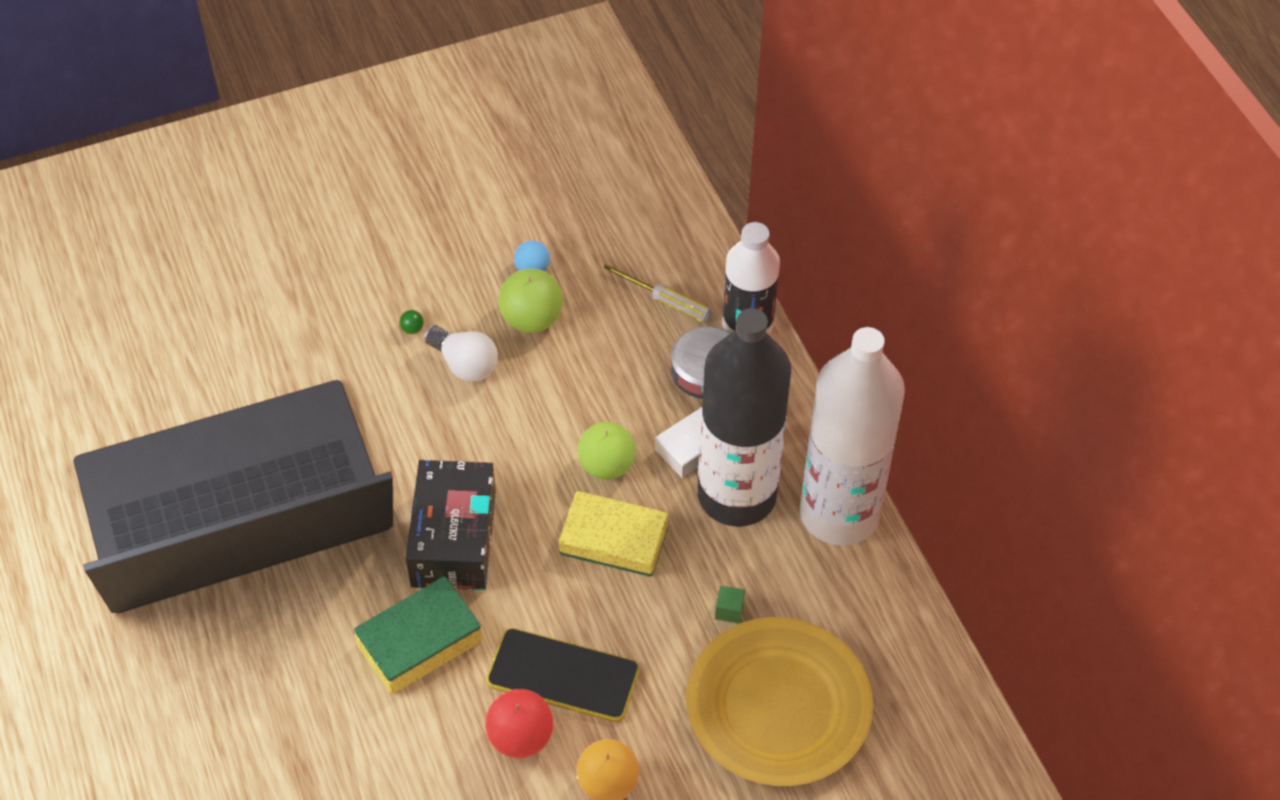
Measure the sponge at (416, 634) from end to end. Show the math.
Physical size ≈ 11.5 cm
Endpoints: (370, 663), (466, 605)
Apparent size = sqrt((466 - 370)^2 + (663 - 605)^2) = 112 px
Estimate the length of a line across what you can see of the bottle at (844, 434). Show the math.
Physical size ≈ 8.6 cm
Endpoints: (810, 428), (894, 443)
Apparent size = sqrt((894 - 810)^2 + (443 - 428)^2) = 85 px
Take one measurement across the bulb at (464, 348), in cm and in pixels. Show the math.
Physical size ≈ 7.3 cm
Endpoints: (446, 330), (489, 373)
Apparent size = sqrt((489 - 446)^2 + (373 - 330)^2) = 61 px
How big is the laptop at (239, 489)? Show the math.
Physical size ≈ 30.7 cm
Endpoints: (92, 535), (366, 451)
Apparent size = sqrt((366 - 92)^2 + (535 - 451)^2) = 287 px
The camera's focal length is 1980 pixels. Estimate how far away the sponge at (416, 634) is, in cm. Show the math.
Distance = focal length * physical size / apparent size = 1980 * 11.5 / 112 = 203.3 cm
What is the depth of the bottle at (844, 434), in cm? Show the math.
Distance = focal length * physical size / apparent size = 1980 * 8.6 / 85 = 200.3 cm
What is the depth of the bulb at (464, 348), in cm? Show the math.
Distance = focal length * physical size / apparent size = 1980 * 7.3 / 61 = 237.0 cm
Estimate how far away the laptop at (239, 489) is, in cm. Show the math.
Distance = focal length * physical size / apparent size = 1980 * 30.7 / 287 = 211.8 cm
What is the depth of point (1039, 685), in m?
2.589
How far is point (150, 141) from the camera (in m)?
2.479
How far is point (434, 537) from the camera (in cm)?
207.4
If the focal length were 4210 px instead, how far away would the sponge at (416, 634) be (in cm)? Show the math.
Distance = focal length * physical size / apparent size = 4210 * 11.5 / 112 = 432.3 cm
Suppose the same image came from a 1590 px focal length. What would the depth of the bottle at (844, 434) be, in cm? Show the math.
Distance = focal length * physical size / apparent size = 1590 * 8.6 / 85 = 160.9 cm
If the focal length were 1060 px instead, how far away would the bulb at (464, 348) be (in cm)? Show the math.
Distance = focal length * physical size / apparent size = 1060 * 7.3 / 61 = 126.9 cm
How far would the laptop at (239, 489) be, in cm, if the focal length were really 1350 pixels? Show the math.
Distance = focal length * physical size / apparent size = 1350 * 30.7 / 287 = 144.4 cm
